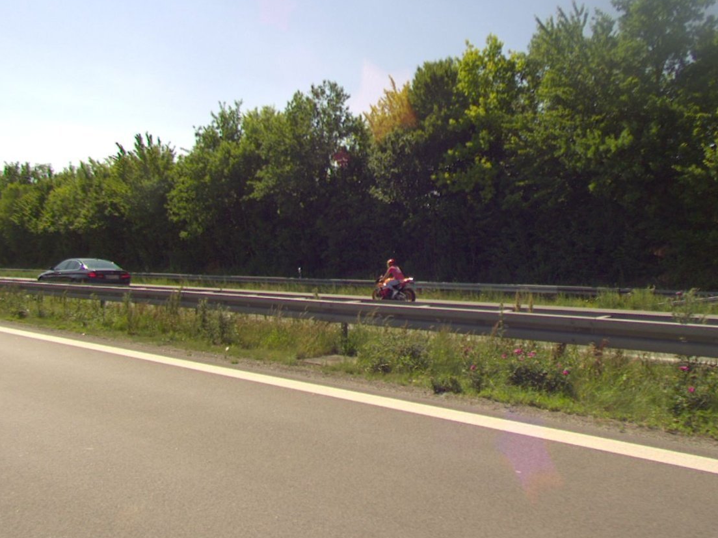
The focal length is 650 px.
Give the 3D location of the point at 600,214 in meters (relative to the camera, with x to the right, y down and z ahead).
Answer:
(11.02, -2.45, 29.23)

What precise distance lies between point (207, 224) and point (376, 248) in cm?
1305

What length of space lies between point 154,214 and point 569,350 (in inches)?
1938

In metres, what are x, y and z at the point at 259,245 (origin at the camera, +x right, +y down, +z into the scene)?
(-6.91, -1.59, 45.21)

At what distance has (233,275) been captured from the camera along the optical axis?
47.6 m

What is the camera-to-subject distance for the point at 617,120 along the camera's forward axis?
2858cm

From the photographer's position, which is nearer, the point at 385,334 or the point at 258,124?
the point at 385,334

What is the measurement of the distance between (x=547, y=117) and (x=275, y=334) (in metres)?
23.2

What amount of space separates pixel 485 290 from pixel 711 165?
10655 mm

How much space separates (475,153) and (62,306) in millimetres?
22524

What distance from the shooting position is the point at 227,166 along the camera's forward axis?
1793 inches

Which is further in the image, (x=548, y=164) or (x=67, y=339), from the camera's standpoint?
(x=548, y=164)

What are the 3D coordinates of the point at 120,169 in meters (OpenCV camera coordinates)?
(-20.27, -8.23, 55.55)

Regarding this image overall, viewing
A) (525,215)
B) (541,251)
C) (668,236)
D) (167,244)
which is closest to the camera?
(668,236)

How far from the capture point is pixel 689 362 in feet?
21.8

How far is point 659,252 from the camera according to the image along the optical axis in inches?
1184

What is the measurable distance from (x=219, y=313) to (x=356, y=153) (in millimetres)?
32284

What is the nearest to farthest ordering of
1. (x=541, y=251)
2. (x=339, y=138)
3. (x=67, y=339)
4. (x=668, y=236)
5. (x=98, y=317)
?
(x=67, y=339)
(x=98, y=317)
(x=668, y=236)
(x=541, y=251)
(x=339, y=138)

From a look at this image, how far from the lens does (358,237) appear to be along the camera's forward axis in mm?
39293

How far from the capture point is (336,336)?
31.8 feet

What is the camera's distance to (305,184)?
131 ft

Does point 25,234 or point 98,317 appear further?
point 25,234

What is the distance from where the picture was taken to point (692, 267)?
27.2 m
